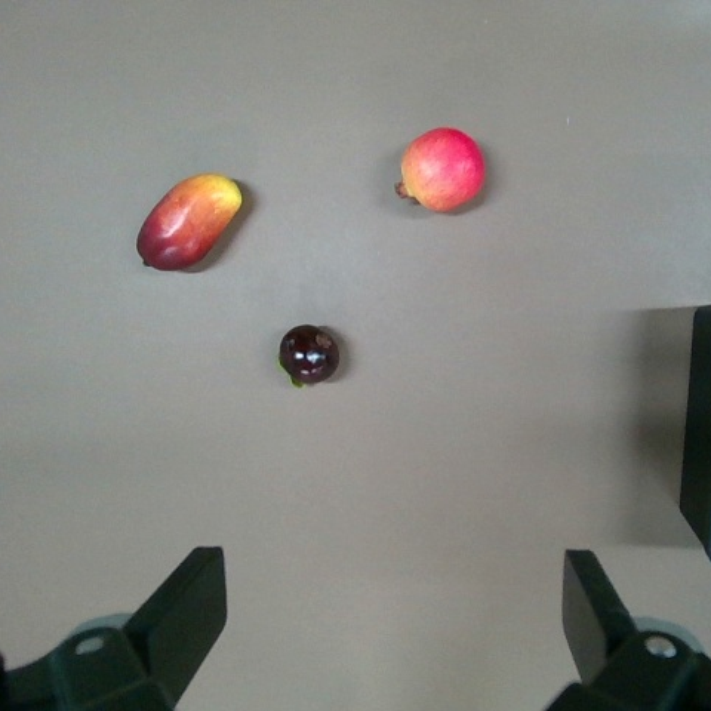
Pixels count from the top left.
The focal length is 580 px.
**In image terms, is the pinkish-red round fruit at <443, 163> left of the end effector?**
nope

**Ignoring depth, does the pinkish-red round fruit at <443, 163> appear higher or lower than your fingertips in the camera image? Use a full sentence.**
The pinkish-red round fruit at <443, 163> is higher in the camera image.

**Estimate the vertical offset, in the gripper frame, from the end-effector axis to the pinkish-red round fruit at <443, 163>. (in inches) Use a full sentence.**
Seen from the wrist camera, the pinkish-red round fruit at <443, 163> sits off the gripper axis vertically, at 8.2 in up.

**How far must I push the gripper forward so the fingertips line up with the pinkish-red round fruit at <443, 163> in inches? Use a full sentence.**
For the fingertips to be even with the pinkish-red round fruit at <443, 163>, the arm must advance 14.6 in.

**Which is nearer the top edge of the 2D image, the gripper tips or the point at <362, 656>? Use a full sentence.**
The gripper tips are closer to the top edge than the point at <362, 656>.

